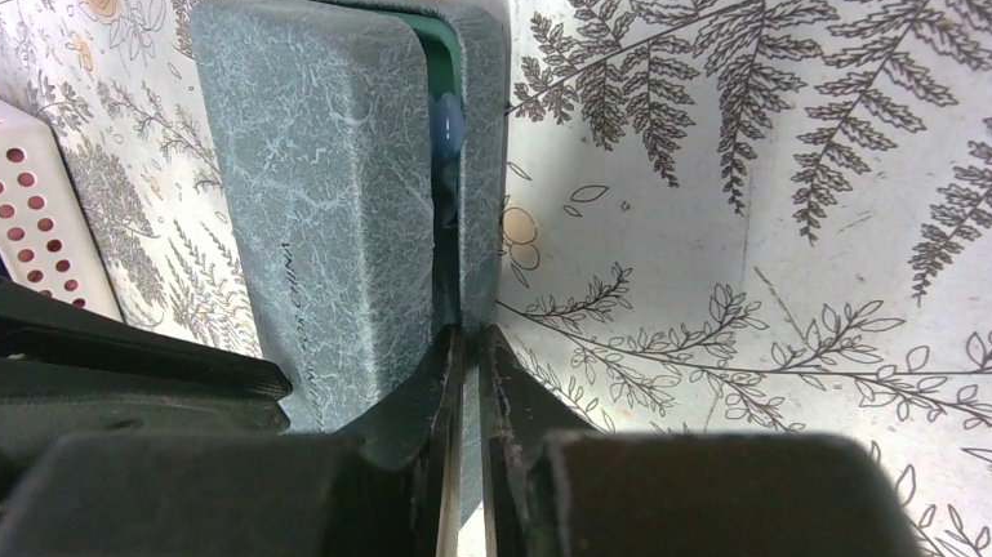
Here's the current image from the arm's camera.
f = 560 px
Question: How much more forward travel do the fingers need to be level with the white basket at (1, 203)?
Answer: 14.9 centimetres

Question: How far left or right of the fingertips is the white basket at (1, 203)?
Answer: left: 27.1 centimetres

